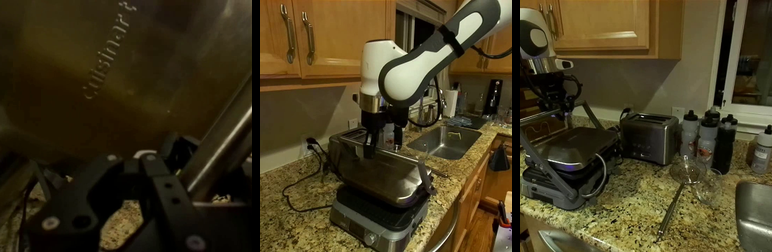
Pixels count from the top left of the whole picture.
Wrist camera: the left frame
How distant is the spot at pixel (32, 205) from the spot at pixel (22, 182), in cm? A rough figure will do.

Estimated: 14 cm.

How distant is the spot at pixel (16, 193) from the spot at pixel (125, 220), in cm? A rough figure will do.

Estimated: 22 cm.

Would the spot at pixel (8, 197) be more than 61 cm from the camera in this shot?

no

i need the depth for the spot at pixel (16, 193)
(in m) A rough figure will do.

I'd estimate 0.44 m.

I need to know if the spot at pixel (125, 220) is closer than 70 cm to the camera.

yes

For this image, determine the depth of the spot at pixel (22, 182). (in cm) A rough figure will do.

I'd say 43 cm.

